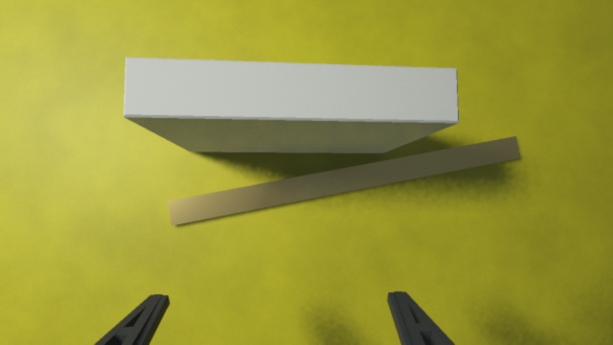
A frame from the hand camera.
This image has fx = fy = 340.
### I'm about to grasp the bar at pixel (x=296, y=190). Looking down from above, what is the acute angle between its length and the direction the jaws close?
10 degrees.

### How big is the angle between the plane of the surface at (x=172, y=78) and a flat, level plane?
0 degrees.

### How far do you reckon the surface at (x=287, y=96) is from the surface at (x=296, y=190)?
9.9 centimetres.

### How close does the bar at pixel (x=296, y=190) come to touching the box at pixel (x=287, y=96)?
0.5 centimetres.

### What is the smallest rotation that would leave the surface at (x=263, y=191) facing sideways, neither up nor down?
90 degrees.

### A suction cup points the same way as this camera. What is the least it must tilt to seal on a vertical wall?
83 degrees.

